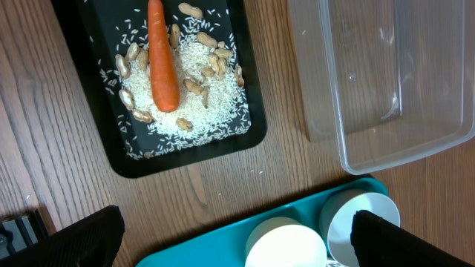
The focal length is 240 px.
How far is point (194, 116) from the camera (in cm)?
30.6
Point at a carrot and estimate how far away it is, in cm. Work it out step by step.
Position in the image: (162, 58)
Edge pixels: (150, 57), (171, 54)
Span in pixels = sqrt((171 - 150)**2 + (57 - 54)**2) = 21 px
Real span ~ 2.3 cm
Distance = focal length * real span / span in pixels = 240 * 2.3 / 21 = 26.3 cm
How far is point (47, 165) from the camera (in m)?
0.289
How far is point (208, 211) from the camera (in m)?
0.343
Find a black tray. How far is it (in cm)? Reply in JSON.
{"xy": [134, 159], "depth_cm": 30.5}
